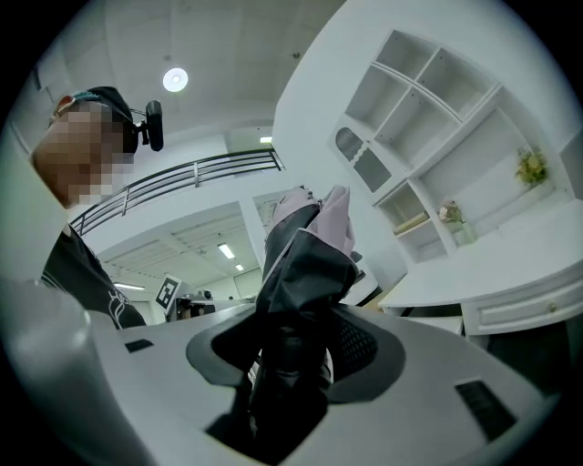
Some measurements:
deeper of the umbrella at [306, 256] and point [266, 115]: point [266, 115]
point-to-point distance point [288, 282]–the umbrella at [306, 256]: 0.023 m
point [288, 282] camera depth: 0.093 m
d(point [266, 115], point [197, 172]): 2.620 m
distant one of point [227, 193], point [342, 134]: point [227, 193]
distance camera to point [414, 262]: 0.767 m
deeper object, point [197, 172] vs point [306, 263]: point [197, 172]
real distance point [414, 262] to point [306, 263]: 1.099 m
